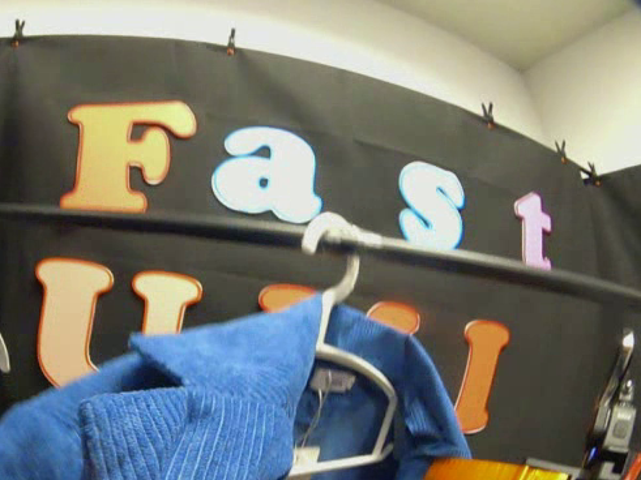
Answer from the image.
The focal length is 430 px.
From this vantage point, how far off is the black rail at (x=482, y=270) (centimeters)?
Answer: About 29.0 cm
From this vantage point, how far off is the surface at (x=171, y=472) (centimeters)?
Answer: About 9.9 cm
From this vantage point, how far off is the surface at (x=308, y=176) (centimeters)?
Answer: About 86.7 cm
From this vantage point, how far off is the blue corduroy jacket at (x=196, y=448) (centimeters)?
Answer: About 11.0 cm
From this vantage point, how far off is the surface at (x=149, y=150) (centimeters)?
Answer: About 77.5 cm
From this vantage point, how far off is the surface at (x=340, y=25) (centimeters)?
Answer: About 106.1 cm
